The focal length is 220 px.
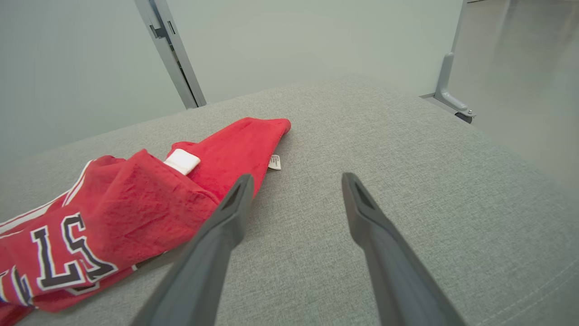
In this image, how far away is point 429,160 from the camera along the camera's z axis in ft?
0.819

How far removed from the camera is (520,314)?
14.2 centimetres

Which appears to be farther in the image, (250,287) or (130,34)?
(130,34)

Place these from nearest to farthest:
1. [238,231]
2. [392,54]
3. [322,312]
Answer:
[238,231]
[322,312]
[392,54]

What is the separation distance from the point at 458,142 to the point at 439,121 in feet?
0.170

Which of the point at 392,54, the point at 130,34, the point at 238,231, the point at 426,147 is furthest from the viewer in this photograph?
the point at 392,54

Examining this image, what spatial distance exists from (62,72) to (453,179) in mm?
977

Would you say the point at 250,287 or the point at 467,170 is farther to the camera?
the point at 467,170

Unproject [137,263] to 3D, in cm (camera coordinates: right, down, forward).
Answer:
(-13.4, 9.0, 19.2)

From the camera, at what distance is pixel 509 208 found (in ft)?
0.638

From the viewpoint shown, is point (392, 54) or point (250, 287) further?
point (392, 54)

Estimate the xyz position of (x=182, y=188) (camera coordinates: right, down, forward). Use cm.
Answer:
(-7.8, 1.9, 16.1)

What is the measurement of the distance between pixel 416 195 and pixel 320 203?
9.4 cm

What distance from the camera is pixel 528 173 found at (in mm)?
224

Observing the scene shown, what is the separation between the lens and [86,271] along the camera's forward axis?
16.3cm

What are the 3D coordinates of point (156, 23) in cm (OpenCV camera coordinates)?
(-38.8, -40.4, 63.2)

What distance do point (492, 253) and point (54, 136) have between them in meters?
1.113

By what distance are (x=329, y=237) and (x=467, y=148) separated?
207 millimetres

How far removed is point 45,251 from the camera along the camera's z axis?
170 mm

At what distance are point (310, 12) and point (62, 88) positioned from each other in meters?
0.811

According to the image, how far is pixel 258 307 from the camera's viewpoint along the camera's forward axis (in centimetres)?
16.5

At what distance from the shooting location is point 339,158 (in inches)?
10.48

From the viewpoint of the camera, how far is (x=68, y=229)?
175 millimetres
